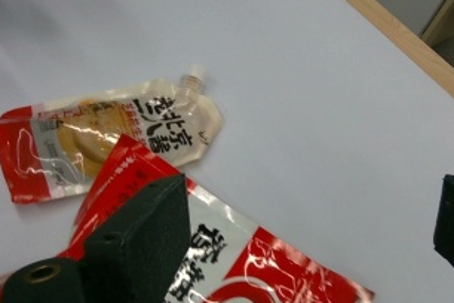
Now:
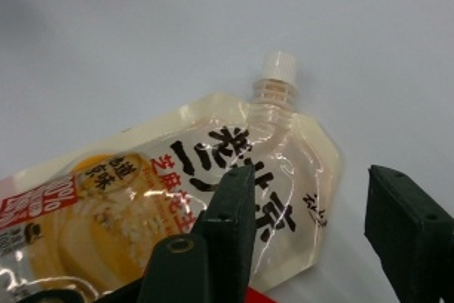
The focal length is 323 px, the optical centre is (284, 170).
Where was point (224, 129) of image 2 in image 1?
[162, 97]
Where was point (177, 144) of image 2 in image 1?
[136, 100]
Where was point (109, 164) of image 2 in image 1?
[99, 103]
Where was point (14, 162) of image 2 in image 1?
[40, 99]
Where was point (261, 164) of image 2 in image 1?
[179, 116]
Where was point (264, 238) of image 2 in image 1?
[176, 148]
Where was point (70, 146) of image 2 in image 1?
[74, 95]
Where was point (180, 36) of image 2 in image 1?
[144, 49]
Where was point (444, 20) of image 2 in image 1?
[296, 62]
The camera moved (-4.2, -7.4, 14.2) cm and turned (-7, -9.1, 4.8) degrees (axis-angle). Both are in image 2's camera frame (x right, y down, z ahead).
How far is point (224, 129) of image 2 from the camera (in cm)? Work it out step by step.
In image 1: (162, 97)
Lens distortion: small
Without the rotation = (162, 97) rotated by (7, 9.1, -4.8) degrees = (208, 67)
Shift in y = 67 - 129 = -62 px
Pixels from centre = 67 - 170 = -103 px
Depth = (focal length × move down - pixels from centre × move ahead) / shift = (323 × (-7.4) - (-103) × 14.2) / (-62) = (-2390.2 - (-1462.6)) / (-62) = -927.6 / (-62) = 15.0 cm
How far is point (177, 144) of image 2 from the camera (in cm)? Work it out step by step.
In image 1: (136, 100)
Lens distortion: small
Without the rotation = (136, 100) rotated by (7, 9.1, -4.8) degrees = (184, 73)
Shift in y = 73 - 144 = -71 px
Pixels from centre = 73 - 170 = -97 px
Depth = (focal length × move down - pixels from centre × move ahead) / shift = (323 × (-7.4) - (-97) × 14.2) / (-71) = (-2390.2 - (-1377.4)) / (-71) = -1012.8 / (-71) = 14.3 cm
